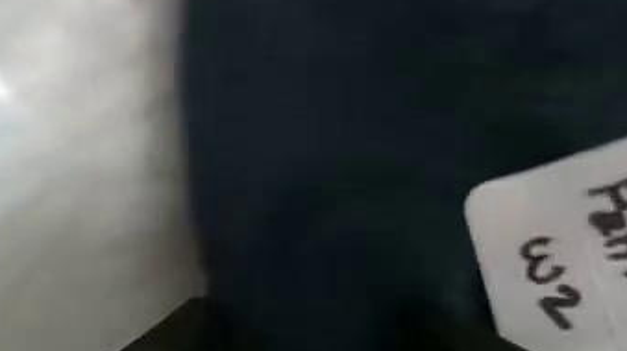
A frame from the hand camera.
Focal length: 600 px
Operator: Looking at this photo's reflection in a mirror, which side of the picture is the small paper label near (557, 233) on, right or left?
Robot: left
Operator: If you were aiming the camera, would you swing it right or left to put the small paper label near (557, 233) dead centre?
Robot: right
